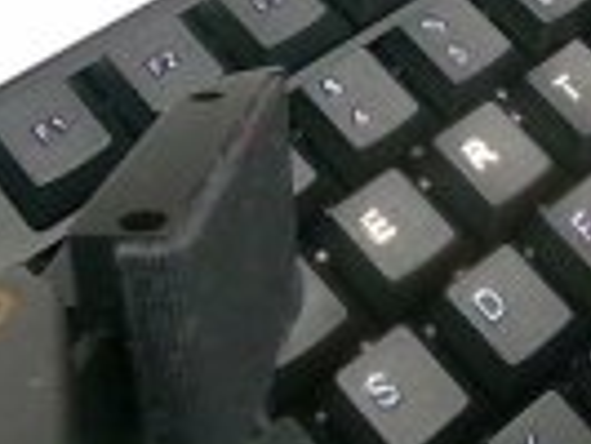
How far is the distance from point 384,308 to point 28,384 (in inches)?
2.60

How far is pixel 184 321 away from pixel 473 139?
71 millimetres

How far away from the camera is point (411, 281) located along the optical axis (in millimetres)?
131

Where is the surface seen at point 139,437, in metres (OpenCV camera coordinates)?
(-0.012, 0.018, 0.083)

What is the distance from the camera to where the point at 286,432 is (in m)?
0.12

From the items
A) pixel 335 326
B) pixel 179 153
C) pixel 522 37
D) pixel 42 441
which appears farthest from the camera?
pixel 522 37

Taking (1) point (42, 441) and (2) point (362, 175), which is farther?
(2) point (362, 175)

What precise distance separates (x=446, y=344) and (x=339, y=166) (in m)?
0.03

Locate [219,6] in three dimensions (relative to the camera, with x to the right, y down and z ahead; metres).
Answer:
(-0.011, -0.033, 0.151)

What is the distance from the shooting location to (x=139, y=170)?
0.296ft

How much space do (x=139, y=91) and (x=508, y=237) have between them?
5.7 centimetres

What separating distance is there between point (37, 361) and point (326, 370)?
0.197 ft

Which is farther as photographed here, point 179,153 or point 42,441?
point 179,153

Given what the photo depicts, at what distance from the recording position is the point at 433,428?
12.1cm

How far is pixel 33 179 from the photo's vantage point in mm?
138

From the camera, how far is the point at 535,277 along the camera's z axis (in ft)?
0.42

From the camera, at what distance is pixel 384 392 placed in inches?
4.86

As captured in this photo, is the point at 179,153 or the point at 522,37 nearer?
the point at 179,153

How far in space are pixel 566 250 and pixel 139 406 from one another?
2.82 inches

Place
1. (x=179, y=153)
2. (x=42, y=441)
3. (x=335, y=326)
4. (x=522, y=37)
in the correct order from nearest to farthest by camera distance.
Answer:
(x=42, y=441), (x=179, y=153), (x=335, y=326), (x=522, y=37)

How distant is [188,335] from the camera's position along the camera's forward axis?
81 millimetres

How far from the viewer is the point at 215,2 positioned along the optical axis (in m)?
0.15

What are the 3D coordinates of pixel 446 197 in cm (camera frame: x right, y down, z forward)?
(2.2, -0.4, 13.8)
